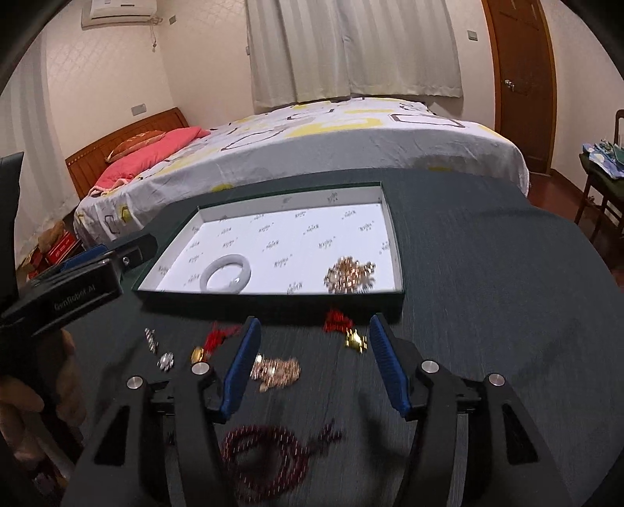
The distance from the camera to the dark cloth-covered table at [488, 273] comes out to 0.210 m.
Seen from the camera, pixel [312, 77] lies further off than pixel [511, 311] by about 1.242 m.
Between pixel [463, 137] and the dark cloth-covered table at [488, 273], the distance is 0.405 m.
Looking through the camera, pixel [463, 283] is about 0.209 m away.
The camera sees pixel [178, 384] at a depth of 0.061 m.
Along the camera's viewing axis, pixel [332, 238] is 0.301 m out.
